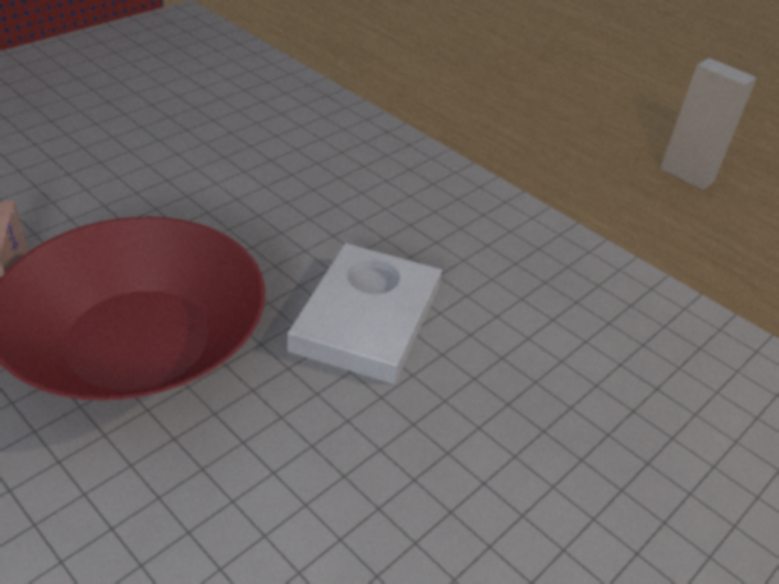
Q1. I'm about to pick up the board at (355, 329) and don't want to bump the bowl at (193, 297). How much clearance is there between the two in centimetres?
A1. 2.2

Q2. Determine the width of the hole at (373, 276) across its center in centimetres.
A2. 3.1

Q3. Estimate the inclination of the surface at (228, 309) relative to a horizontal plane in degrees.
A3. 44

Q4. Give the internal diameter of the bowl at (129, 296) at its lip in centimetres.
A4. 13.4

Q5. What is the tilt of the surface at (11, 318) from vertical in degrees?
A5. 45

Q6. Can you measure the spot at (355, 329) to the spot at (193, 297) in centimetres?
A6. 9.6

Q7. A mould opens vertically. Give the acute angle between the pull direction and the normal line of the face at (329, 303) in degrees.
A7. 0

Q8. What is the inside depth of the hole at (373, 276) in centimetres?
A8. 0.7

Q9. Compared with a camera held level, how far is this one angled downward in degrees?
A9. 42

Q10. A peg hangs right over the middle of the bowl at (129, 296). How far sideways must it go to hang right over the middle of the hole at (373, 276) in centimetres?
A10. 13.6

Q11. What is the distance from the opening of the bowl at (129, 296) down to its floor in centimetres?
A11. 2.9

